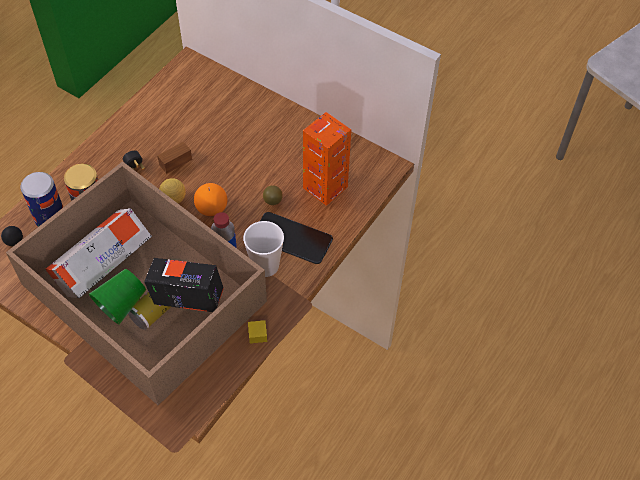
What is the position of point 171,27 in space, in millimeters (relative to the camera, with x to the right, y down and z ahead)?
(-583, -834, 3550)

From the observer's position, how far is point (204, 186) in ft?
6.26

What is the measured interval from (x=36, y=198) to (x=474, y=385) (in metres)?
1.46

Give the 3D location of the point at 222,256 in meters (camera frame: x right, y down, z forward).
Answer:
(-0.195, 0.033, 1.805)

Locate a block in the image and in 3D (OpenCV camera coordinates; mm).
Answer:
(257, 331), at (-122, 178, 1759)

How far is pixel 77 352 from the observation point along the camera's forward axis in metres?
1.75

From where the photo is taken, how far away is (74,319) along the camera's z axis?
5.598ft

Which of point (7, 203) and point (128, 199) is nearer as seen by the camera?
point (128, 199)

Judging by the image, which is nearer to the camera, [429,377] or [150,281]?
[150,281]

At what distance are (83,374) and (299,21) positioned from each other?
0.85 metres

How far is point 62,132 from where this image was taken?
3.24m

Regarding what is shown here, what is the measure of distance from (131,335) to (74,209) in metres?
0.28

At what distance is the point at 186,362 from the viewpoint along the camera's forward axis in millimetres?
1685

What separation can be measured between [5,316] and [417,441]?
4.346 ft

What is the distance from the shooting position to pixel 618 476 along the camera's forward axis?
256.1cm

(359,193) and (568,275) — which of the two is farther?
(568,275)

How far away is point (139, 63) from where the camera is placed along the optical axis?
3.44 meters

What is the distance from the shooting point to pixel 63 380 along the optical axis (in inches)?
106.38
